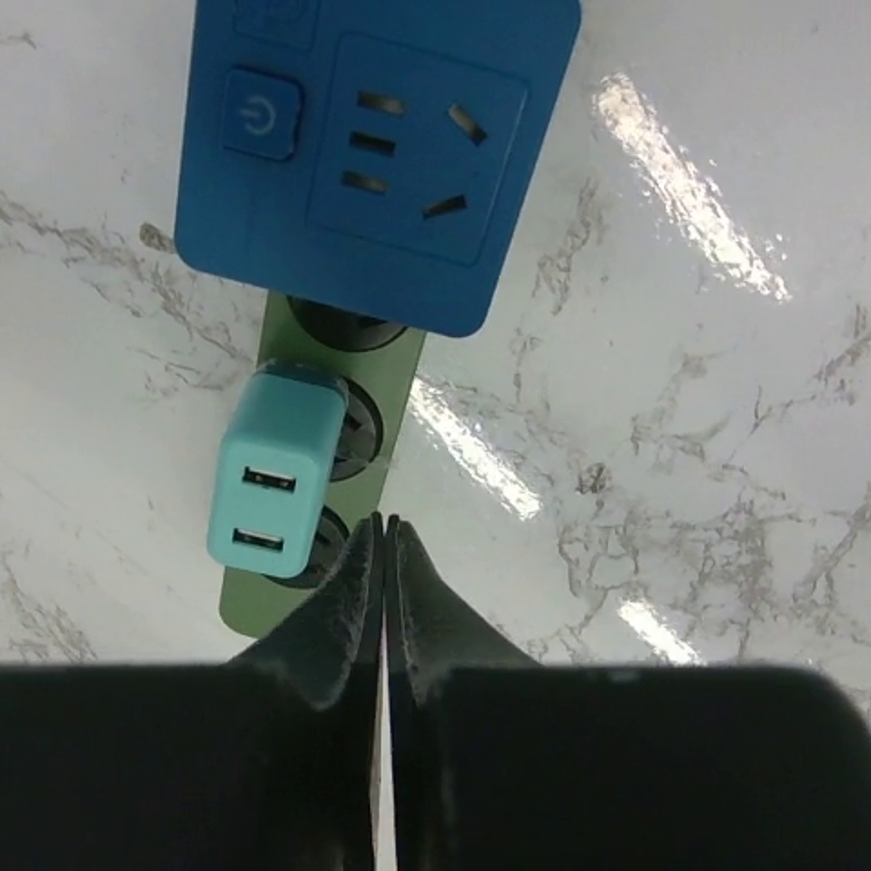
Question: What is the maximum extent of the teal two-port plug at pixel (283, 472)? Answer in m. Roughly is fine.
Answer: approx. 0.06 m

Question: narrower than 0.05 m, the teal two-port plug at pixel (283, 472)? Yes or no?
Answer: yes

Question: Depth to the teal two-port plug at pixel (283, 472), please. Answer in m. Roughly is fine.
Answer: approx. 0.17 m

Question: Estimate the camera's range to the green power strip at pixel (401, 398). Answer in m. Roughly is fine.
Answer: approx. 0.21 m

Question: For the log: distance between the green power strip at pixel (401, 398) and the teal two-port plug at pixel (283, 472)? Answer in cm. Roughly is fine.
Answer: approx. 5 cm

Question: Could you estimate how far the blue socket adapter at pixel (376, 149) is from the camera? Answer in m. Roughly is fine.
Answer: approx. 0.12 m

